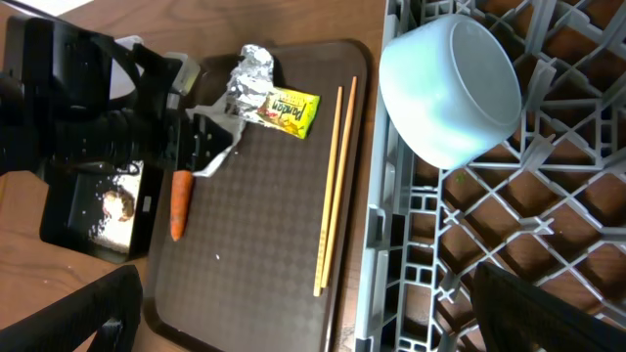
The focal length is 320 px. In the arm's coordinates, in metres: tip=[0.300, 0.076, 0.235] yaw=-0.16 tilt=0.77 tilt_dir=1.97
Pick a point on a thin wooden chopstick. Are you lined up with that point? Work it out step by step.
Thin wooden chopstick: pixel (353, 88)
Where the gripper would land if lowered vertically: (426, 256)
Gap right in the image ~ -0.067 m
Gap up in the image ~ 0.187 m
Image right, in the arm's axes = (cos(yaw), sin(yaw)) = (cos(-0.16), sin(-0.16)) = (0.987, -0.159)
Image up, in the arm's axes = (-sin(yaw), cos(yaw)) = (0.159, 0.987)
Move = gap right * image right + gap up * image up = -0.067 * (0.987, -0.159) + 0.187 * (0.159, 0.987) = (-0.036, 0.195) m
Goal = tip + move = (0.300, 0.076) + (-0.036, 0.195) = (0.264, 0.271) m
Distance to move = sqrt((-0.036)**2 + 0.195**2) = 0.198 m
Lined up (within 0.02 m)? 0.198 >= 0.02, so no
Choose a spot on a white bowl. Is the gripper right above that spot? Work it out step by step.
White bowl: pixel (448, 78)
Where the gripper would land if lowered vertically: (426, 256)
Gap right in the image ~ 0.038 m
Gap up in the image ~ 0.116 m
Image right, in the arm's axes = (cos(yaw), sin(yaw)) = (cos(-0.16), sin(-0.16)) = (0.987, -0.159)
Image up, in the arm's axes = (-sin(yaw), cos(yaw)) = (0.159, 0.987)
Move = gap right * image right + gap up * image up = 0.038 * (0.987, -0.159) + 0.116 * (0.159, 0.987) = (0.056, 0.108) m
Goal = tip + move = (0.300, 0.076) + (0.056, 0.108) = (0.356, 0.184) m
Distance to move = sqrt(0.056**2 + 0.108**2) = 0.122 m
Lined up (within 0.02 m)? 0.122 >= 0.02, so no
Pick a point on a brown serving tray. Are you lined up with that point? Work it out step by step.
Brown serving tray: pixel (231, 302)
Where the gripper would land if lowered vertically: (426, 256)
Gap right in the image ~ -0.240 m
Gap up in the image ~ -0.063 m
Image right, in the arm's axes = (cos(yaw), sin(yaw)) = (cos(-0.16), sin(-0.16)) = (0.987, -0.159)
Image up, in the arm's axes = (-sin(yaw), cos(yaw)) = (0.159, 0.987)
Move = gap right * image right + gap up * image up = -0.240 * (0.987, -0.159) + (-0.063) * (0.159, 0.987) = (-0.247, -0.024) m
Goal = tip + move = (0.300, 0.076) + (-0.247, -0.024) = (0.053, 0.052) m
Distance to move = sqrt((-0.247)**2 + (-0.024)**2) = 0.248 m
Lined up (within 0.02 m)? 0.248 >= 0.02, so no
